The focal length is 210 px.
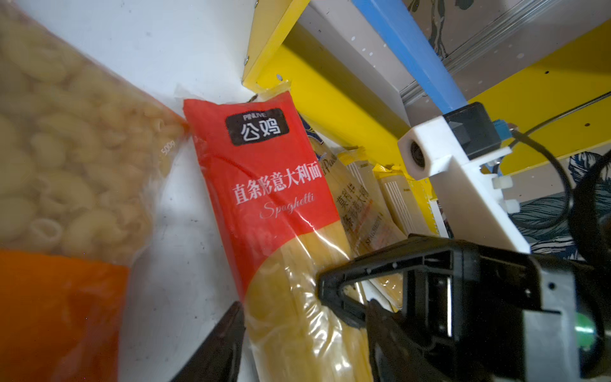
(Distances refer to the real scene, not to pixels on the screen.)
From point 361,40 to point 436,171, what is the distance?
0.59 metres

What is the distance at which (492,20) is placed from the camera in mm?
575

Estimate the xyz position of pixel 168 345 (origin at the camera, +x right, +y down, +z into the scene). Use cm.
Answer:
(-8.3, 9.2, 13.2)

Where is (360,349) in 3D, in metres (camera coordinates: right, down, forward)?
(0.035, 0.096, 0.136)

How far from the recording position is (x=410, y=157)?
0.16 meters

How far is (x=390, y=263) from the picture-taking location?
0.13 metres

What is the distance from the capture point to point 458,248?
113 mm

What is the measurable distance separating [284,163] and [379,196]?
8.89 inches

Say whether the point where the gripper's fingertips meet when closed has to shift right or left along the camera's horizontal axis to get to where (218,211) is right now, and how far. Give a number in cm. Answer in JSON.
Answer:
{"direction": "left", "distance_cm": 5.5}

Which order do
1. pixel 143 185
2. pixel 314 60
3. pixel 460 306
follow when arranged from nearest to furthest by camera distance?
pixel 460 306 → pixel 143 185 → pixel 314 60

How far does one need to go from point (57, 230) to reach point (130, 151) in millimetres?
57

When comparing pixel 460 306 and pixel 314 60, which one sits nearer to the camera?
pixel 460 306

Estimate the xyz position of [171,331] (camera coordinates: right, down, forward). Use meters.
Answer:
(-0.084, 0.086, 0.135)

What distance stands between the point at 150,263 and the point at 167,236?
0.062ft

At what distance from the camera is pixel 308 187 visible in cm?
14.6

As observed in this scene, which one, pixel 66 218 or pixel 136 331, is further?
pixel 136 331

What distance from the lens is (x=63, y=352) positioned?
0.255 ft

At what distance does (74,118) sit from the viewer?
10.3cm

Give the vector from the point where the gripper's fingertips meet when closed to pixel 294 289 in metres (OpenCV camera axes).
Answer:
(-0.005, 0.008, 0.037)

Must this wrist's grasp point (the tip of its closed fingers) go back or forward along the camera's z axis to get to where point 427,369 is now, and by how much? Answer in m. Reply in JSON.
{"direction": "back", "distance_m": 0.034}

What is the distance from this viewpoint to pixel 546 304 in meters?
0.09

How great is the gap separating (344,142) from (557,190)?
0.49 m

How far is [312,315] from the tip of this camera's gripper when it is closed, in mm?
41

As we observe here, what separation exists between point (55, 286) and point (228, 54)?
0.25m

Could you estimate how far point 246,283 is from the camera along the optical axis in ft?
0.44

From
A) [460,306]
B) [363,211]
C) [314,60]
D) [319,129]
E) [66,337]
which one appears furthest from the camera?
[314,60]
